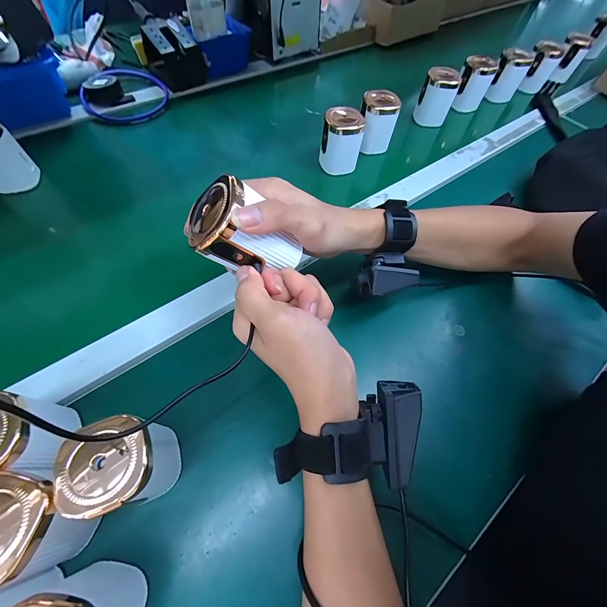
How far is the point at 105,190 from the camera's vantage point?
0.556m

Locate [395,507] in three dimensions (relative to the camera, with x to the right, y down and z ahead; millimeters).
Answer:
(72, 160, 224)

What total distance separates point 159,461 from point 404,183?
466 mm

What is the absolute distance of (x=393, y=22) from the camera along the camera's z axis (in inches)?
26.14

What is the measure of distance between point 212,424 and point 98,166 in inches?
21.50

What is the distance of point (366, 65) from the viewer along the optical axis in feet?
2.280

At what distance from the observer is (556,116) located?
1.916 feet

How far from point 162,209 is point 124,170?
3.63 inches

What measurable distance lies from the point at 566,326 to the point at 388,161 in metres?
0.453

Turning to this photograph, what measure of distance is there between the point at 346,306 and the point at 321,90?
0.609 metres

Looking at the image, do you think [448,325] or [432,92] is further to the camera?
[432,92]

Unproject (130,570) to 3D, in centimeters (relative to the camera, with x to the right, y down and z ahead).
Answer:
(-12.6, 19.4, 20.7)

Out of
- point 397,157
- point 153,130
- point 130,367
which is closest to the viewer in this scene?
point 130,367

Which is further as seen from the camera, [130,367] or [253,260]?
[130,367]

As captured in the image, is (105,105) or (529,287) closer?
(529,287)

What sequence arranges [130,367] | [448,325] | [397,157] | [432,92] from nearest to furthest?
1. [130,367]
2. [448,325]
3. [432,92]
4. [397,157]

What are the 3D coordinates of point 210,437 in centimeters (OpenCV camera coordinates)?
(-8.6, 12.4, 26.4)

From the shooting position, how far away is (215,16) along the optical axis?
1.620 feet

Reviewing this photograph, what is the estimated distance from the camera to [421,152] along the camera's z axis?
58.7 centimetres

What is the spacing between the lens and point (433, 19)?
0.717m

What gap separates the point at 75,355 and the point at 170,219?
1.431ft

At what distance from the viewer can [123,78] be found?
54.6cm

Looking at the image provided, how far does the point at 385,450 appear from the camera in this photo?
19.6 centimetres
